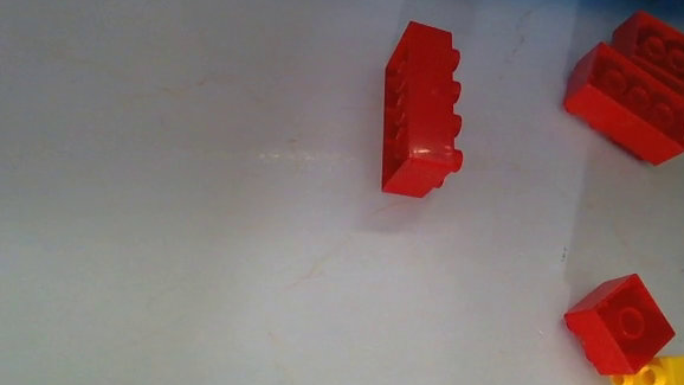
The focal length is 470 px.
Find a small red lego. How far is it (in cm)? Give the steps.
Pixel: (621, 101)
Edge pixels: (609, 139), (651, 75)
Apparent size = sqrt((651 - 609)^2 + (139 - 75)^2) = 77 px
Real size ≈ 3.8 cm
Depth = focal length * real size / apparent size = 470 * 3.8 / 77 = 23.2 cm
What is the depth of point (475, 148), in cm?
22.0
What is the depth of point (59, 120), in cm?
16.5
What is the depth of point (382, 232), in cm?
19.3
